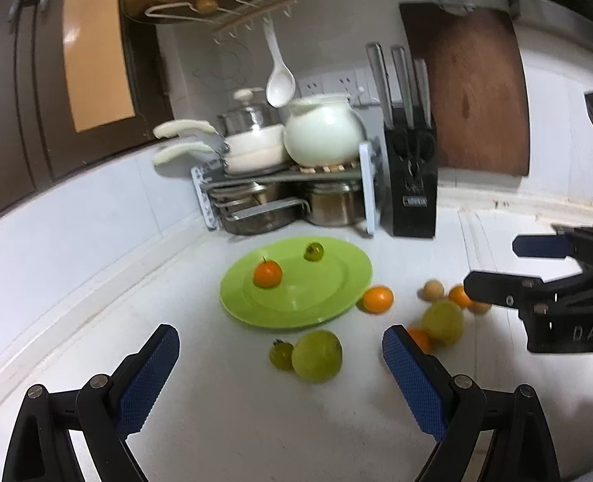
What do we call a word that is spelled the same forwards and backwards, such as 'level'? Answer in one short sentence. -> It is called a palindrome.
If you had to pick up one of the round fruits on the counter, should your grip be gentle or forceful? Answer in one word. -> Gentle
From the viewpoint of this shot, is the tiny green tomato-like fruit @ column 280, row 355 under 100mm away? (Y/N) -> N
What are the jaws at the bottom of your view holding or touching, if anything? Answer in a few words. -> Nothing, they are open and empty
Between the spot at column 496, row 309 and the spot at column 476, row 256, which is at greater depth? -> The spot at column 476, row 256.
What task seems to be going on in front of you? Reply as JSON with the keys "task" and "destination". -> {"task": "sorting or gathering small round fruits", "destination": "green plate"}
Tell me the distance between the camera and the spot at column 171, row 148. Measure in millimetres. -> Roughly 479mm from the viewpoint.
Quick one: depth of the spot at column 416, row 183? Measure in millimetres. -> About 409mm from the camera.
